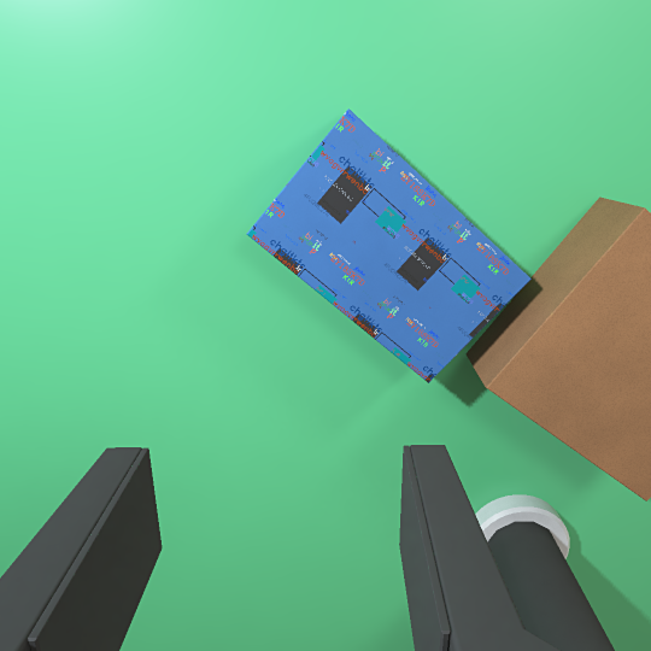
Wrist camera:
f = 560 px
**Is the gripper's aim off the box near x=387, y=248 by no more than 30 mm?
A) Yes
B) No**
B

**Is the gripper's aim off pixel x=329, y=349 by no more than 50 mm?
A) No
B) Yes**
A

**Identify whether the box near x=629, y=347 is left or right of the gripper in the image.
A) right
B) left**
A

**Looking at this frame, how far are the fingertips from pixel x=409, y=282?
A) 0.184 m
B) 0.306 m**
B

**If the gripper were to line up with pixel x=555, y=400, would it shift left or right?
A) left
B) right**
B

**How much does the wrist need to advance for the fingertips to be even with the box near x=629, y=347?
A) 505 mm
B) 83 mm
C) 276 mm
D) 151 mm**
C

